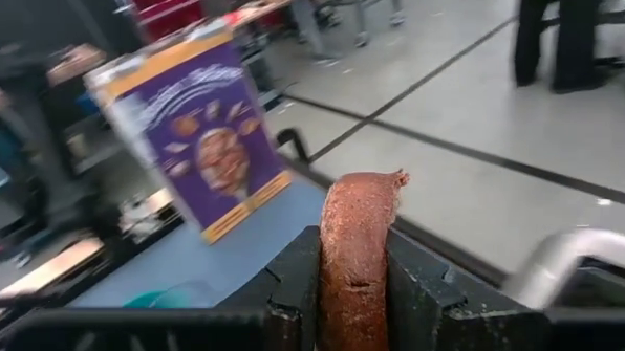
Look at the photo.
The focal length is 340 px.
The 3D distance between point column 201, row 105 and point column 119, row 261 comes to 35 cm.
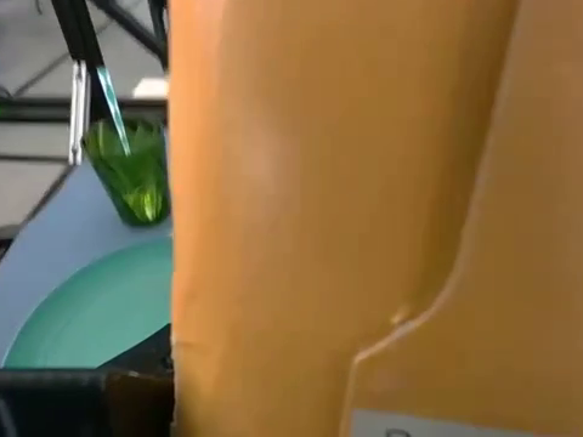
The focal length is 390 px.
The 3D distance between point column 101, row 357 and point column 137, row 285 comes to 7 cm.
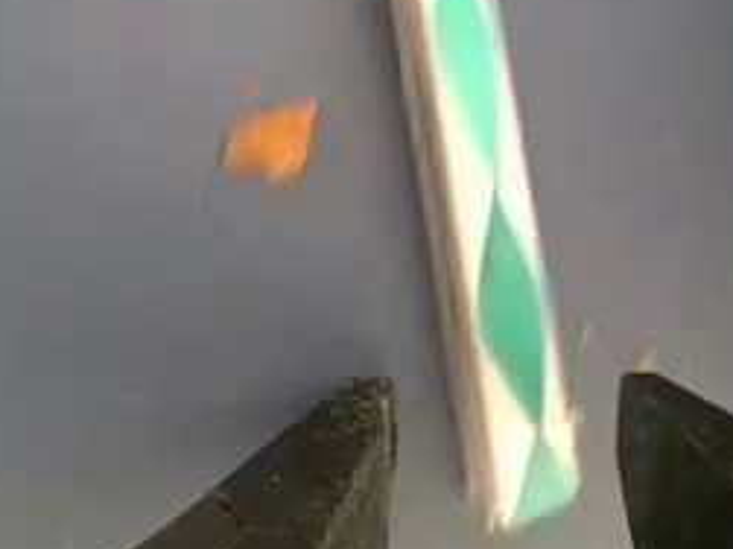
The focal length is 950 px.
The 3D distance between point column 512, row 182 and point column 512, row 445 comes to 4 cm.
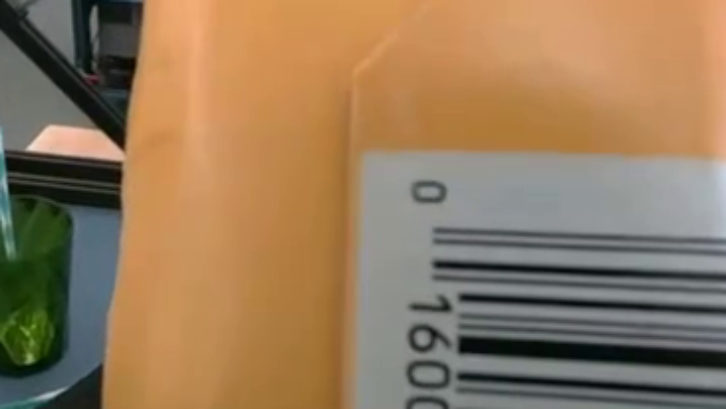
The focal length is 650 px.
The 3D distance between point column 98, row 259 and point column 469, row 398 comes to 56 cm.
